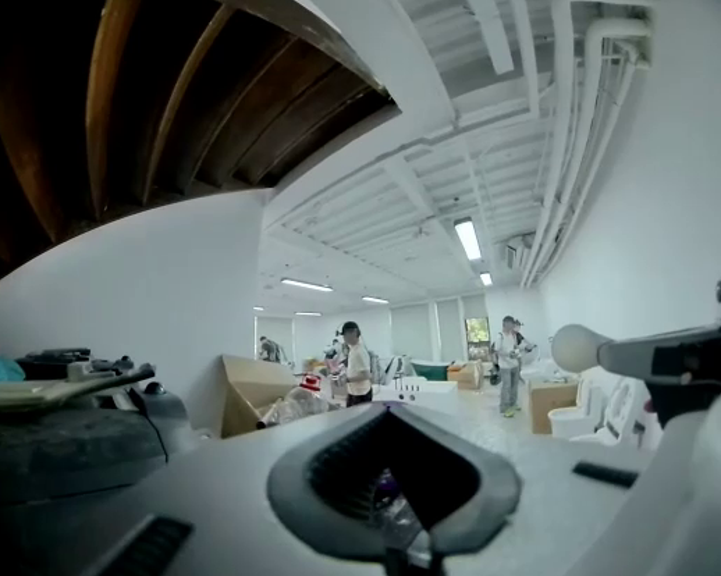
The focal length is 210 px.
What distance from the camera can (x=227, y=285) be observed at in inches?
55.74

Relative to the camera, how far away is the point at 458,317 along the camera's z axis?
16.290 feet

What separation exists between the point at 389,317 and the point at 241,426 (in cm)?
516.6

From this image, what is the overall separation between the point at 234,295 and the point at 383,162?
1.407 meters

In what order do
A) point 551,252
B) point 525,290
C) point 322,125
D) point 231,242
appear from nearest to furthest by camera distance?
1. point 322,125
2. point 231,242
3. point 551,252
4. point 525,290

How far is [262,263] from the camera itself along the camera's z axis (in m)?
3.598

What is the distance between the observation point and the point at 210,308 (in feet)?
4.224

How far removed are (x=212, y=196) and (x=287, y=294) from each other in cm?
374.7

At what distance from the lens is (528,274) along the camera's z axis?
11.460 ft

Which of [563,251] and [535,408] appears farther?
[563,251]

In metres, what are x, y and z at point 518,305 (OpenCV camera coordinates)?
(3.705, 0.377, 4.119)

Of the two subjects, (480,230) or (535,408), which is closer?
(535,408)

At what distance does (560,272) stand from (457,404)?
9.271 ft

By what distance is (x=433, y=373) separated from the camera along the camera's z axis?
16.264 feet

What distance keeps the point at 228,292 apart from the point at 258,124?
1.090 metres

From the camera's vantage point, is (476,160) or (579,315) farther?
(579,315)

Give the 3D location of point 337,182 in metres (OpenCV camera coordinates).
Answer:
(-0.188, -0.810, 1.545)

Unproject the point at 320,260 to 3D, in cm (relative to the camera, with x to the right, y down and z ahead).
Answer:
(-68.1, -46.6, 359.6)

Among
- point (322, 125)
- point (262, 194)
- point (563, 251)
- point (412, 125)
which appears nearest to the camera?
point (412, 125)

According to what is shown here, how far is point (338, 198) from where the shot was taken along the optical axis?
208.9cm

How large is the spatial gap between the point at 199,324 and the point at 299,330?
15.901ft

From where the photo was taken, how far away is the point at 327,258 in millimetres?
3220

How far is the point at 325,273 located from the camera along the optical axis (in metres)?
4.196
